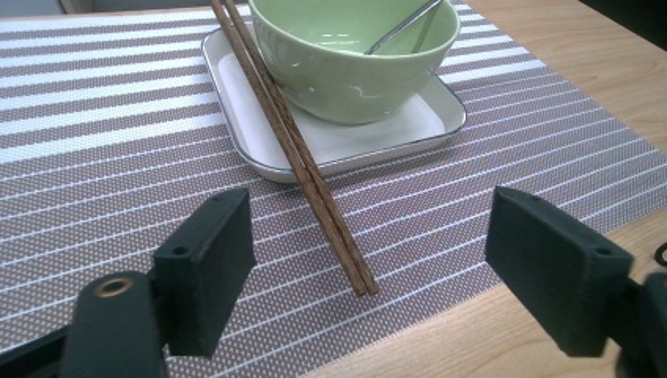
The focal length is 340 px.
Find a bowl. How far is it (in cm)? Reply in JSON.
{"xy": [351, 87], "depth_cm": 17.8}
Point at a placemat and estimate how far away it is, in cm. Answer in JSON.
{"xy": [118, 153], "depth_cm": 19.0}
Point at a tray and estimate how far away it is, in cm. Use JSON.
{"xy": [346, 147], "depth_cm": 21.2}
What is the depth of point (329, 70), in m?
0.168
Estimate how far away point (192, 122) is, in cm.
21.2
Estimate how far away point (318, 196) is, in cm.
16.3
